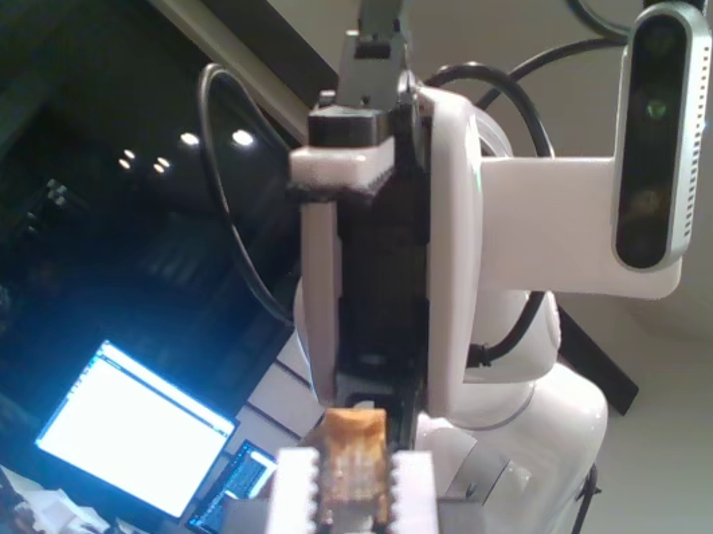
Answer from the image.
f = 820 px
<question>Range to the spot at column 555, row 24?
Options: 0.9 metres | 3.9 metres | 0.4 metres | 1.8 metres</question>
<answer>1.8 metres</answer>
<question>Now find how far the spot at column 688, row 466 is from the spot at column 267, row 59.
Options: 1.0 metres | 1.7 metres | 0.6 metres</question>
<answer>1.7 metres</answer>
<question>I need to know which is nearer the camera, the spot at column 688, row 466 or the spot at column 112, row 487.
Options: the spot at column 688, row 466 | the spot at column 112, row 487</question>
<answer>the spot at column 112, row 487</answer>
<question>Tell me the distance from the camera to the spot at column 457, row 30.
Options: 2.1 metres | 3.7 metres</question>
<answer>2.1 metres</answer>
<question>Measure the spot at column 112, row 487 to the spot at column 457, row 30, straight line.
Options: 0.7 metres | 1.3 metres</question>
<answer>1.3 metres</answer>
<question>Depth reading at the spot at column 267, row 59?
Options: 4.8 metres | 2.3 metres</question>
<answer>2.3 metres</answer>
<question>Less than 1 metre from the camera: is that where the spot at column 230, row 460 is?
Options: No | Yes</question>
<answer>No</answer>
